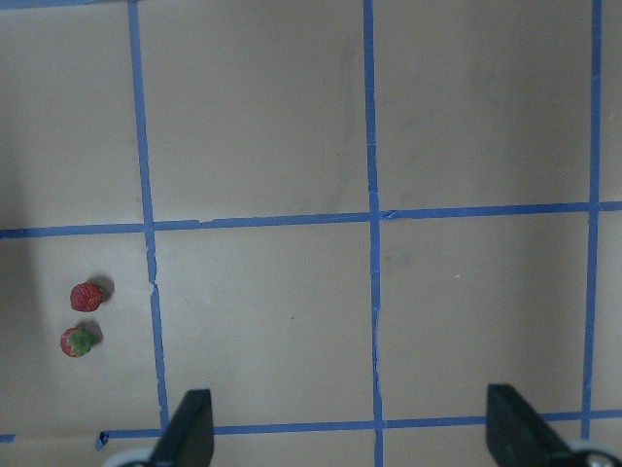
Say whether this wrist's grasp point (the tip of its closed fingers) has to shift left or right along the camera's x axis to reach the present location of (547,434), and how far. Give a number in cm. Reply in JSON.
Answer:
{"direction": "right", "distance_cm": 4.7}

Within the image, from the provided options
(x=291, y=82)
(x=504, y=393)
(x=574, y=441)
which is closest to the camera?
(x=504, y=393)

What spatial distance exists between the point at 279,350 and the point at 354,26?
0.354 meters

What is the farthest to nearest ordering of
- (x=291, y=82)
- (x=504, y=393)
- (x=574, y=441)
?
(x=574, y=441)
(x=291, y=82)
(x=504, y=393)

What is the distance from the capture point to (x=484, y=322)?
0.496 meters

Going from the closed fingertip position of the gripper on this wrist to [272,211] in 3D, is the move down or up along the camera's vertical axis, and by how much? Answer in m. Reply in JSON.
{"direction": "up", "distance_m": 0.083}

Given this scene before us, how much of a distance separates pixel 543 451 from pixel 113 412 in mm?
509

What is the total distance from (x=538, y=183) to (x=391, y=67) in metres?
0.199

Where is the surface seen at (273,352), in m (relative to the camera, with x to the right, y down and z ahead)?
(-0.043, 0.130, 0.500)

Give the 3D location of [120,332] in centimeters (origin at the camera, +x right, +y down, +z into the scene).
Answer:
(-21.2, 10.7, 49.9)

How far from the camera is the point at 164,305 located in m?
0.496

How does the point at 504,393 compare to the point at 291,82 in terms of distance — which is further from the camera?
the point at 291,82

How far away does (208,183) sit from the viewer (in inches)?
19.00

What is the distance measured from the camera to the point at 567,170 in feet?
1.569

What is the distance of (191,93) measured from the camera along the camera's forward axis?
47.3cm

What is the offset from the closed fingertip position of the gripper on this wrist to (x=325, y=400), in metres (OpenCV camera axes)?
(0.002, 0.127, 0.345)

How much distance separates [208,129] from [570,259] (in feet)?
1.359

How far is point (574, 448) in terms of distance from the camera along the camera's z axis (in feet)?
1.672

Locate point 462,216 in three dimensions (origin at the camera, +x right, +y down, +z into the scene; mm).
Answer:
(161, -20, 484)

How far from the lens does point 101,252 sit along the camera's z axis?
19.30 inches

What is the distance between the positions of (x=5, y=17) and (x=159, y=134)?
200 mm

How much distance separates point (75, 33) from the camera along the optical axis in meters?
0.467

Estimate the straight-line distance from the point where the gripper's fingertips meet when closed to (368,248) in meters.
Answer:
0.334

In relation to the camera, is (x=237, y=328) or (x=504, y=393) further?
(x=237, y=328)

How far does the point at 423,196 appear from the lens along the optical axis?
48.2 cm

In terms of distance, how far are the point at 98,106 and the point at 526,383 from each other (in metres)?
0.555
